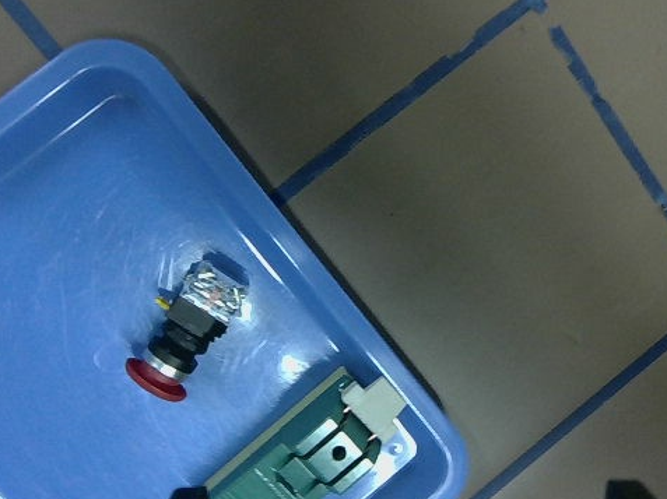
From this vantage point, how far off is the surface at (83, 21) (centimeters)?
Around 35.3 centimeters.
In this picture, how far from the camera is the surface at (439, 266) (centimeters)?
It's roughly 39.5 centimeters from the lens.
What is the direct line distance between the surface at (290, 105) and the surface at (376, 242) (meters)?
That's roughly 0.094 meters.
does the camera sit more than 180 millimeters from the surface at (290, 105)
yes
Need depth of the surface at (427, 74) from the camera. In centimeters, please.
About 38.1 centimeters.
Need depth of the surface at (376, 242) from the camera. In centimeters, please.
38.8 centimeters from the camera.
